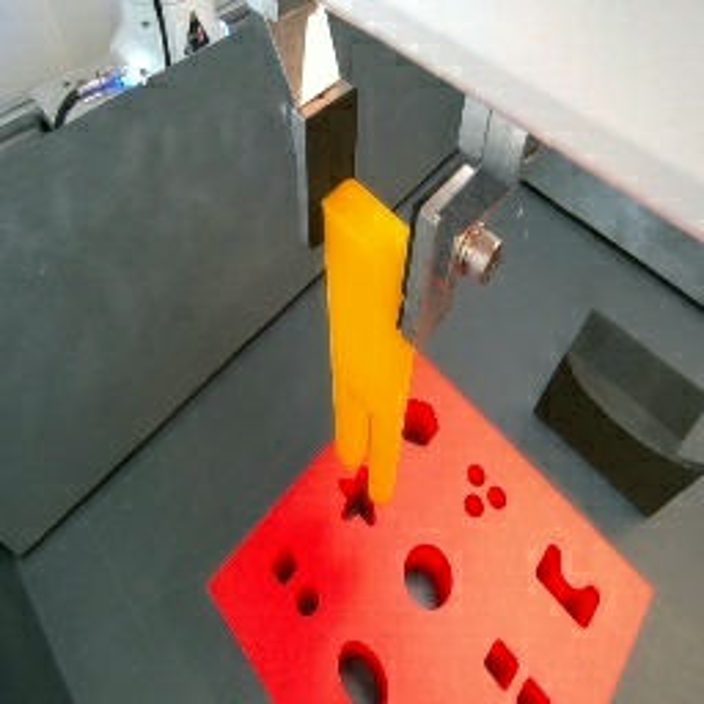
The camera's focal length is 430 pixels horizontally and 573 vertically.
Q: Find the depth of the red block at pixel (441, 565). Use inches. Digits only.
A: 12.9
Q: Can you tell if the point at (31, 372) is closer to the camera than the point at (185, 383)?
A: yes
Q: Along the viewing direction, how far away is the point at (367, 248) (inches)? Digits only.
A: 5.6
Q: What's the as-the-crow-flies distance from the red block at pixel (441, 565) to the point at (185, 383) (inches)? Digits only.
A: 10.5
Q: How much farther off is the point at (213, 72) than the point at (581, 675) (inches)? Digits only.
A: 5.0
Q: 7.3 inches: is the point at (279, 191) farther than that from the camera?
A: yes
